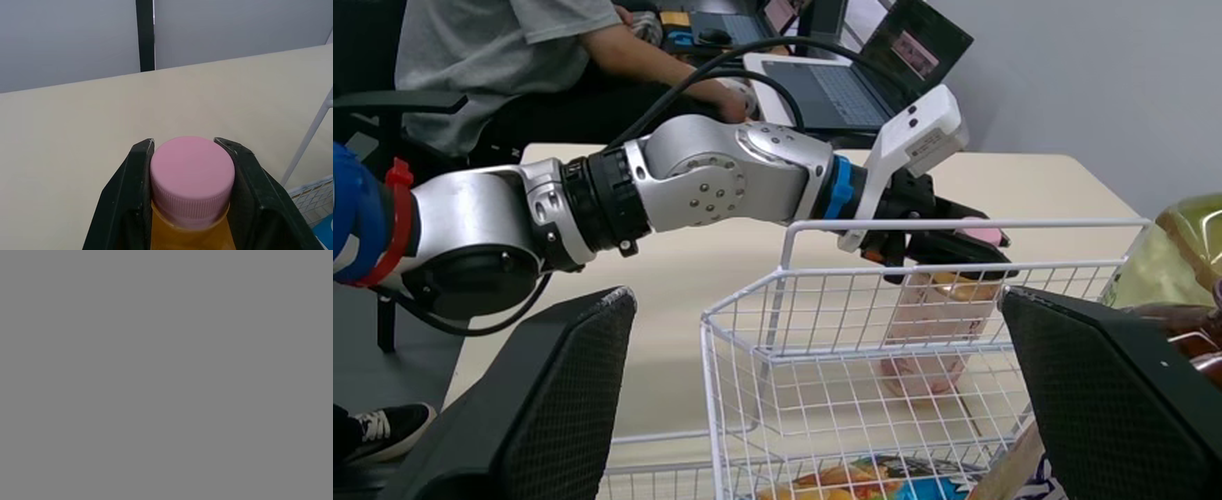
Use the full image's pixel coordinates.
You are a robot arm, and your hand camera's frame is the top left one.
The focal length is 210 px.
Prompt: Judging by the image, how wide do you think the pink cap @ (x=191, y=175) is, in centimeters?
Response: 2.8

